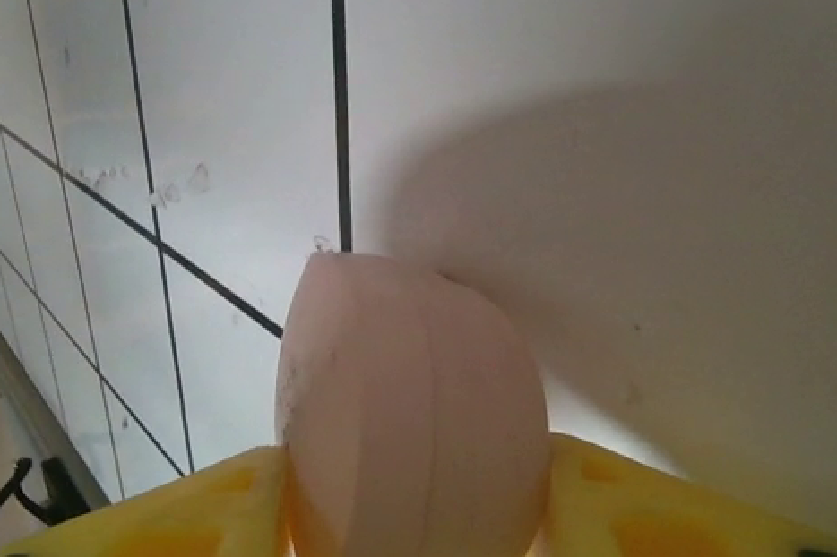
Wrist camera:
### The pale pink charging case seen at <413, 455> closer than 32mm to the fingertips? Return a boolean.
true

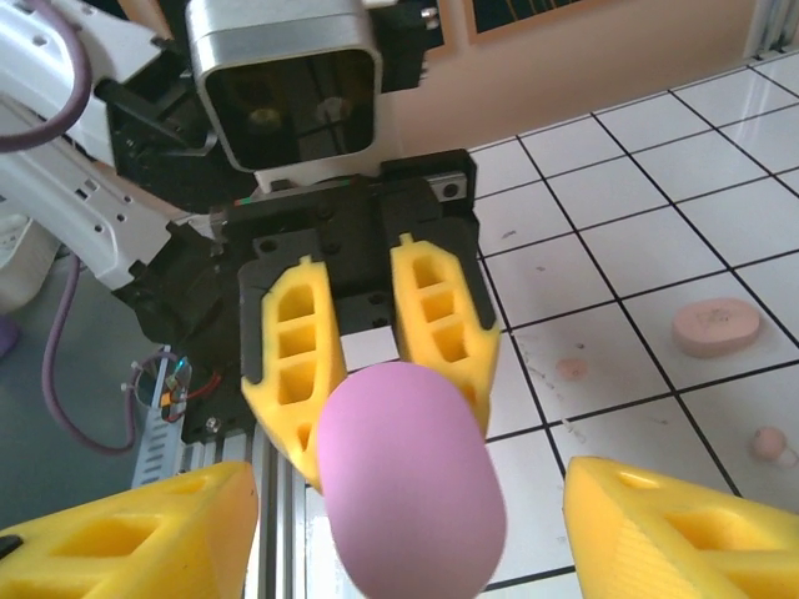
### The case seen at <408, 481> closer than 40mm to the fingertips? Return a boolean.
true

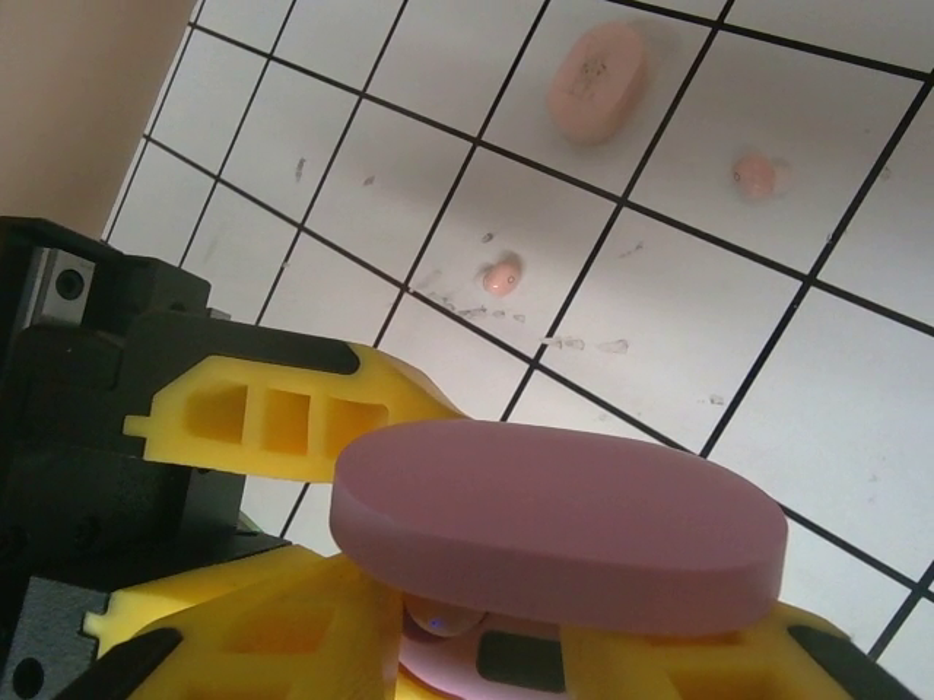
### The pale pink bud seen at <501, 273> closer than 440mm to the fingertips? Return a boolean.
true

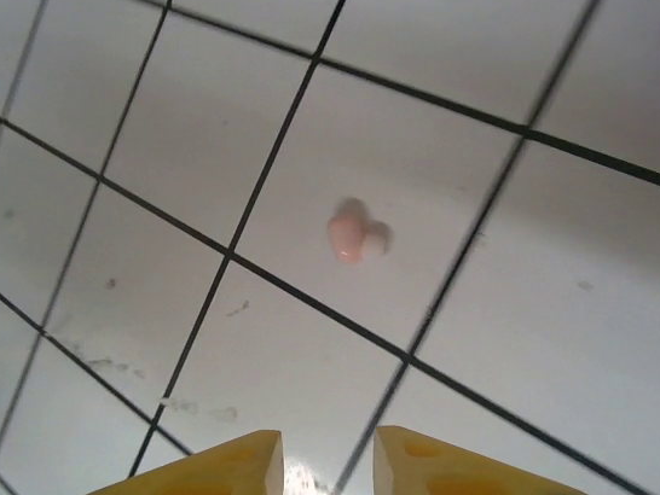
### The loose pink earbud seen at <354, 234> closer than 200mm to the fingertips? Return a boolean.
true

